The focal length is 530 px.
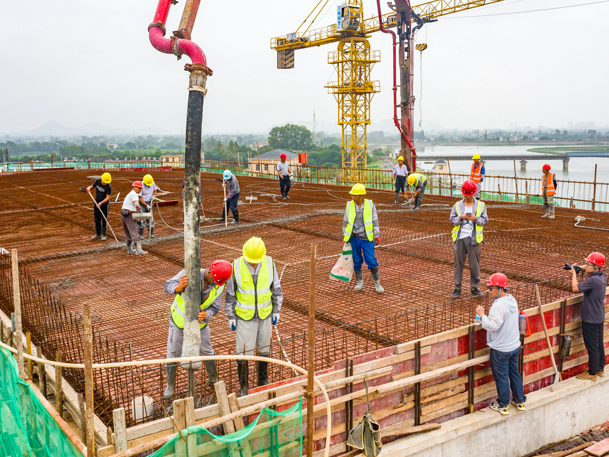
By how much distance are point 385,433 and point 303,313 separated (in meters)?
2.56

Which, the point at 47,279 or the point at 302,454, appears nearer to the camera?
the point at 302,454

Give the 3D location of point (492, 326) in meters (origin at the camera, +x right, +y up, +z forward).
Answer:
(1.98, -1.03, 5.57)

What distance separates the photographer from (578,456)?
20.8ft

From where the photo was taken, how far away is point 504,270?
9.44 meters

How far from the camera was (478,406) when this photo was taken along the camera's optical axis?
623 cm

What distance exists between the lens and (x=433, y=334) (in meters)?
6.25

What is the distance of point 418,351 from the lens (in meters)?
5.60

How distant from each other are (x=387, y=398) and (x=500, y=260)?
5.62 m

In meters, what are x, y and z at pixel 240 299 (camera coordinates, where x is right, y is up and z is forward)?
(-0.59, -0.66, 4.94)

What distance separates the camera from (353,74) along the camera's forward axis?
38.2m

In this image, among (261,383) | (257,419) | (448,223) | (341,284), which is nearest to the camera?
(257,419)

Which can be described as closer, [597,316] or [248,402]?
[248,402]

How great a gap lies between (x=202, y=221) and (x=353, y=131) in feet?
91.6

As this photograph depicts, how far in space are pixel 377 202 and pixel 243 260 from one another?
1362 centimetres

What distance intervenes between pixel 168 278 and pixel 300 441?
514 cm

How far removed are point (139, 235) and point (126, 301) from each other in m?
3.00

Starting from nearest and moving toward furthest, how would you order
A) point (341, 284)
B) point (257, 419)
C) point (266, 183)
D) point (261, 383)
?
point (257, 419), point (261, 383), point (341, 284), point (266, 183)

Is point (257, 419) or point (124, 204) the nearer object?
point (257, 419)

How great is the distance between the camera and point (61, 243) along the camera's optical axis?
12205 millimetres

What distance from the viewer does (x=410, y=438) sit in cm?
555

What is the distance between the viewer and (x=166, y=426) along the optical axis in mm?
4281

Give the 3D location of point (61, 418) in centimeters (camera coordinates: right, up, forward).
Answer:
(-207, -161, 460)
